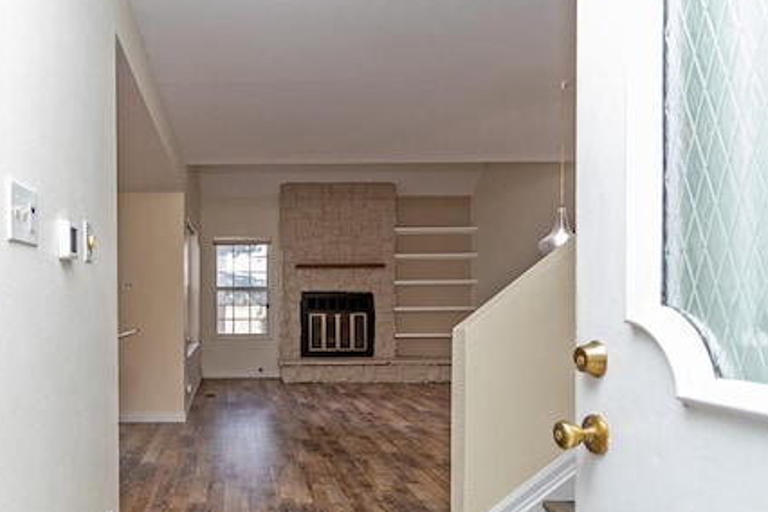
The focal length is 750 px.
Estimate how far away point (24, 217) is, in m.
1.435
